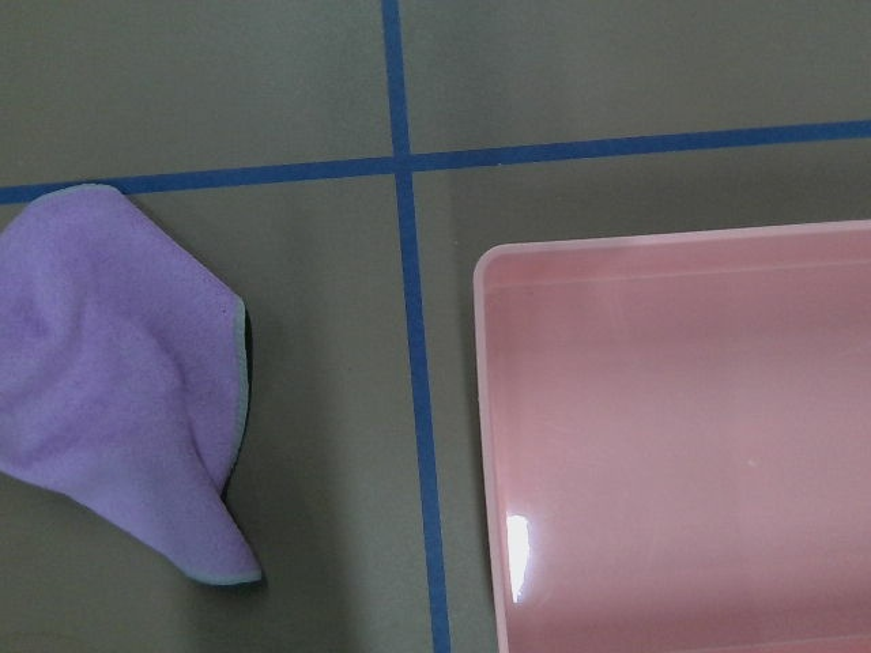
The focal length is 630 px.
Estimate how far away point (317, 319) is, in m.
0.370
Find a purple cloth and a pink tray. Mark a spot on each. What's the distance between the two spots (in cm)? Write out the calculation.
Purple cloth: pixel (125, 381), depth ~ 34.8 cm
Pink tray: pixel (675, 381), depth ~ 36.8 cm
Gap in the image plane ~ 31.1 cm
Depth gap = 36.8 - 34.8 = 2.0 cm
Straight-line distance = sqrt(gap in the image plane**2 + depth gap**2) = sqrt(31.1**2 + 2.0**2) = 31.2 cm
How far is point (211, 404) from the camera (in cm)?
35.9
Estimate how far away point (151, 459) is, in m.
0.333
